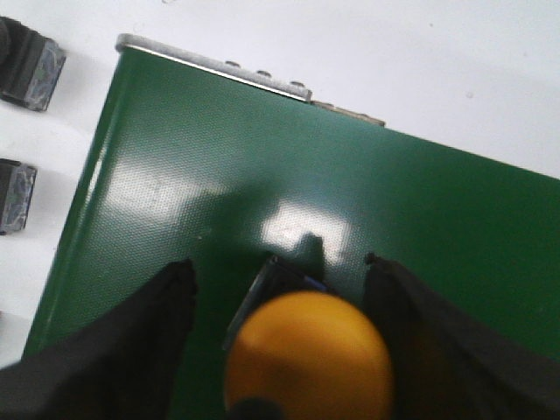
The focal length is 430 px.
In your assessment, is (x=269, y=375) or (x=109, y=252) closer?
(x=269, y=375)

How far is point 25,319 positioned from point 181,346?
160 mm

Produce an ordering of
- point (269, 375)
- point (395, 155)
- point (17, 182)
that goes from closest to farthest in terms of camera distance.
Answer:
point (269, 375) → point (395, 155) → point (17, 182)

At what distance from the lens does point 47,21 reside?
0.234 m

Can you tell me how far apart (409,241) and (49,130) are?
0.631 ft

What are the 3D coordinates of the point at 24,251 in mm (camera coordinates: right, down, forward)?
(-135, 32, 227)

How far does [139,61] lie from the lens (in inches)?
6.63

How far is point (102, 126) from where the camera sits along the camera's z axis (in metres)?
0.170

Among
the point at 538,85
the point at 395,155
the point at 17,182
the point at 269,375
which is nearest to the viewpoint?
the point at 269,375

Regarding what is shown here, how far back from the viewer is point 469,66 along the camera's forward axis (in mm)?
254

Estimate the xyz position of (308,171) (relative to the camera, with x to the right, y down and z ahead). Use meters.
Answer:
(0.011, -0.008, 0.173)

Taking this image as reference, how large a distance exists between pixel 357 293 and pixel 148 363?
0.101 metres

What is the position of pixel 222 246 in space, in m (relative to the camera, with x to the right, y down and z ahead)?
(-0.023, 0.022, 0.168)

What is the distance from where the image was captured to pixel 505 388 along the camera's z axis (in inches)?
2.54

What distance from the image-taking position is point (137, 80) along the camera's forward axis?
168 mm

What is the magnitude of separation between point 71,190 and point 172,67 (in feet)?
0.344

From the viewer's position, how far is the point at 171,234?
0.167 metres

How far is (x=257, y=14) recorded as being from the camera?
24.5 cm

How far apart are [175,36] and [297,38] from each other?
0.068 m

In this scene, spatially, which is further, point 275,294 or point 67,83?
point 67,83

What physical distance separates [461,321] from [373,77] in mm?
188

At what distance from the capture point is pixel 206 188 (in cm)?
16.9

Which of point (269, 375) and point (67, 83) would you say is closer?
point (269, 375)
